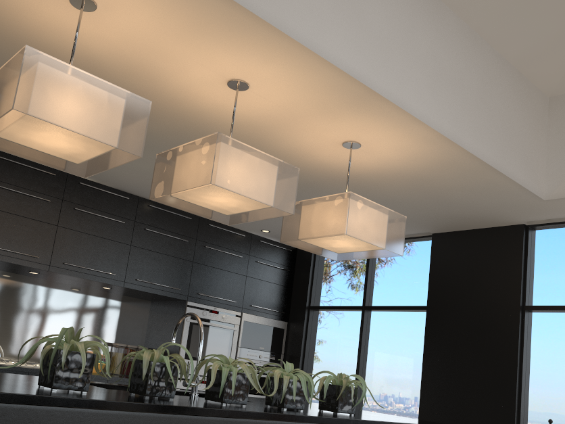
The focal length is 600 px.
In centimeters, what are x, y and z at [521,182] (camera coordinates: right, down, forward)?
(167, -20, 426)

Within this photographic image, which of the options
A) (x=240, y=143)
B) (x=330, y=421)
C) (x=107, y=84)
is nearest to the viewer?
(x=107, y=84)

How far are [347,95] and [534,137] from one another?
1.91 metres

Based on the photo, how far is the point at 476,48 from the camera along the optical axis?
4.01 m

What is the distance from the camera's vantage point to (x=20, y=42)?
3.13 meters

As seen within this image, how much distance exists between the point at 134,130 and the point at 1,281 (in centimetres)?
358

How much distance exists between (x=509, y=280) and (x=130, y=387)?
12.0 ft

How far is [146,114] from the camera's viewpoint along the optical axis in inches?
100

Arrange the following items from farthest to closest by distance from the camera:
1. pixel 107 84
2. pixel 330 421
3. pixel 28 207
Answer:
1. pixel 28 207
2. pixel 330 421
3. pixel 107 84

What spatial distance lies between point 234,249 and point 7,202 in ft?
7.85

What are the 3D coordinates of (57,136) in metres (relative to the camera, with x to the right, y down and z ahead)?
(-0.93, -0.31, 2.47)

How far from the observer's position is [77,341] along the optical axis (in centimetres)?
218

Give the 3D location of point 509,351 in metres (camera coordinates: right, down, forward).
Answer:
(1.85, 1.15, 4.87)

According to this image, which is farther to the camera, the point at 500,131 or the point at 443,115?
the point at 500,131

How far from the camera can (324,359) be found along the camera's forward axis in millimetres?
6400

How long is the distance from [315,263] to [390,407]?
73.8 inches

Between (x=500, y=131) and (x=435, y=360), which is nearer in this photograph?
(x=500, y=131)

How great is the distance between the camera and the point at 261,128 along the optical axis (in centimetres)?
383

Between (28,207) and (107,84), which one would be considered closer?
(107,84)

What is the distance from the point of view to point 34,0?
2.74 metres

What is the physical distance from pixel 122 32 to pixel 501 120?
8.44ft

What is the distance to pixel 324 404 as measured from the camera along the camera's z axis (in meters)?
3.13

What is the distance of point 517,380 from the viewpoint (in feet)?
15.6
